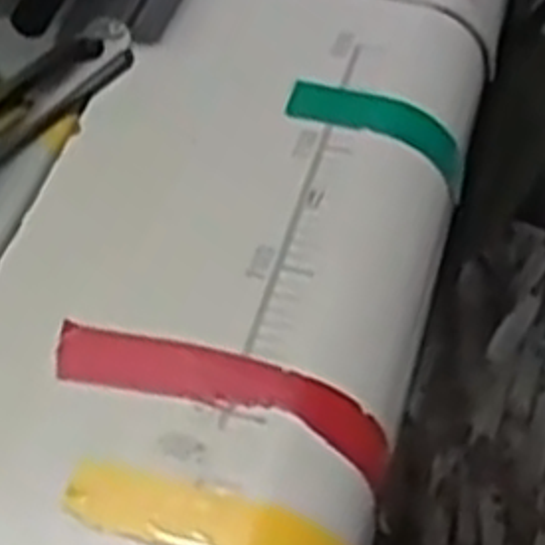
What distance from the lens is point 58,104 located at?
0.412 meters

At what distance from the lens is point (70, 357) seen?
0.355 metres

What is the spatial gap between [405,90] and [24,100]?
0.407 feet

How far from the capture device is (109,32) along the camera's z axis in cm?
42.6

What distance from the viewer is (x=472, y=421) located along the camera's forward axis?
706 millimetres

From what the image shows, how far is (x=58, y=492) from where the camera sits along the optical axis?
1.080ft

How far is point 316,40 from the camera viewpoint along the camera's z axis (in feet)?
1.439

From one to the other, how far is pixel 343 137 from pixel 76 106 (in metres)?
0.084

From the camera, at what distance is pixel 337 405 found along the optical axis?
1.143 ft

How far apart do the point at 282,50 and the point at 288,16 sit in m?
0.012

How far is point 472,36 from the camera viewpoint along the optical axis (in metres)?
0.452

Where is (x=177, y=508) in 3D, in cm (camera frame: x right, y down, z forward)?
(-2.2, 5.5, 32.4)

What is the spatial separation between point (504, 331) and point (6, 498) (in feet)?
1.468

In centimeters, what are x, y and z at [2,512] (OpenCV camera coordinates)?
(-6.3, 5.6, 32.7)

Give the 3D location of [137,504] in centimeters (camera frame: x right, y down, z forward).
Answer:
(-3.1, 5.4, 32.6)

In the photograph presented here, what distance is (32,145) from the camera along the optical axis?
404 millimetres
